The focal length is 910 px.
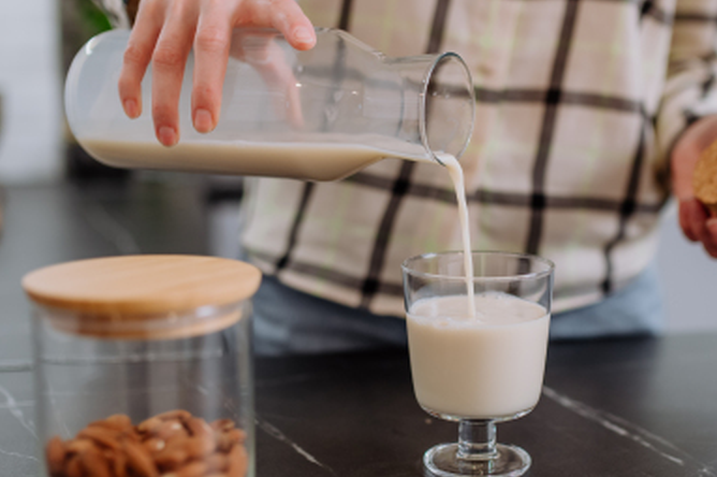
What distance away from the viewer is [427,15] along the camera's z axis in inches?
42.1

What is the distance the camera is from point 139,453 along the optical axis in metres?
0.54

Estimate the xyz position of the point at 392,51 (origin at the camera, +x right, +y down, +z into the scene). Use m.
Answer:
(0.04, -0.22, 1.08)

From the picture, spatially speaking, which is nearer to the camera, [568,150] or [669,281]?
[568,150]

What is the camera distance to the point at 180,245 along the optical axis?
1.60m

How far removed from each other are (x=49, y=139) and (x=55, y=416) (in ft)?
7.40

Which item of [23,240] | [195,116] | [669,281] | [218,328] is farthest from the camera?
[669,281]

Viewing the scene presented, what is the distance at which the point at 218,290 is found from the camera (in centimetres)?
53

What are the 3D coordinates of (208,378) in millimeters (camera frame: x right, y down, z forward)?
(-93, 87, 574)

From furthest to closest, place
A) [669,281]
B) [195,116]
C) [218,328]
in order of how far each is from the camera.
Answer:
1. [669,281]
2. [195,116]
3. [218,328]

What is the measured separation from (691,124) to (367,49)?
20.3 inches

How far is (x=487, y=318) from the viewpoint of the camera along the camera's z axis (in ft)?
2.34

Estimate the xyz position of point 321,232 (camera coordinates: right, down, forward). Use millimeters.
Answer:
(-45, -7, 1111)

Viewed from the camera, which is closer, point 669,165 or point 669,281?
point 669,165

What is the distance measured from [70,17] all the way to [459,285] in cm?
231

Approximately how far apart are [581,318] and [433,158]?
46cm

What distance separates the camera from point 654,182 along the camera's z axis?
1156 millimetres

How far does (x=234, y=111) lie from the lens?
0.77 m

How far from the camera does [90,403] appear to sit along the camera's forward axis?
22.8 inches

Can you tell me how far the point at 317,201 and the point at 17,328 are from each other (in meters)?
0.42

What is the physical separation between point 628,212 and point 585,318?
15cm

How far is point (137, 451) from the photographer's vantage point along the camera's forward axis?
54 cm

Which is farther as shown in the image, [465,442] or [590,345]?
[590,345]
